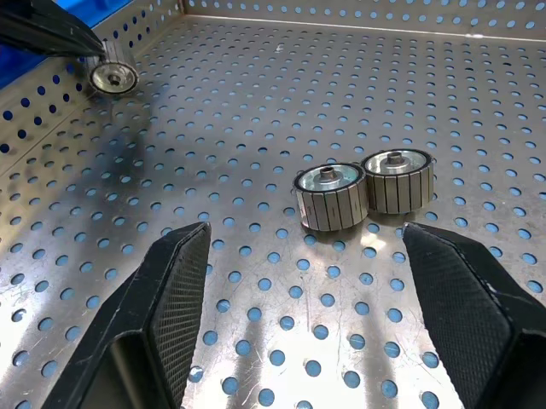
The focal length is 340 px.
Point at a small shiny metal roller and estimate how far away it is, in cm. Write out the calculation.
Position in the image: (113, 74)
Edge pixels: (104, 41), (117, 94)
Apparent span = √((117 − 104)² + (94 − 41)²) = 55 px
Real span ≈ 4.4 cm
Depth = focal length × real span ÷ apparent span = 340 × 4.4 ÷ 55 = 27.2 cm
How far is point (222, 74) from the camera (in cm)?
29.4
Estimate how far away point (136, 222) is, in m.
0.195
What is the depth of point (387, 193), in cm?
16.5
